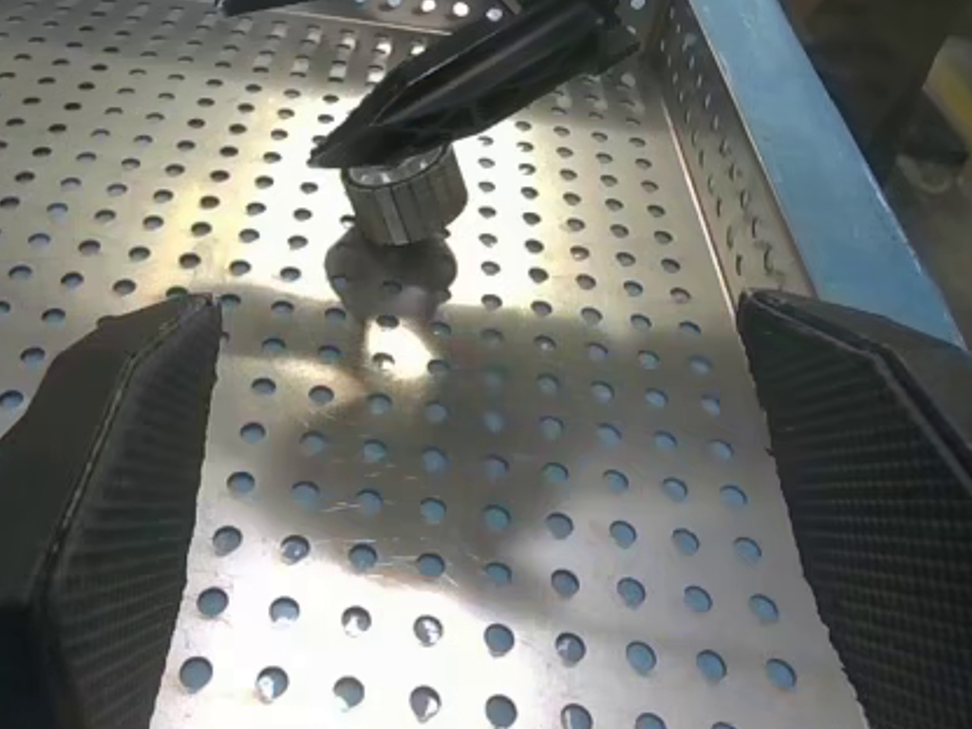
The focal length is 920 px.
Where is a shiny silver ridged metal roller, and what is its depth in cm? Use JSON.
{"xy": [407, 202], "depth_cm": 26.4}
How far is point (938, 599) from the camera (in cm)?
6.8
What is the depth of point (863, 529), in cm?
7.8
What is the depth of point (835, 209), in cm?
30.5
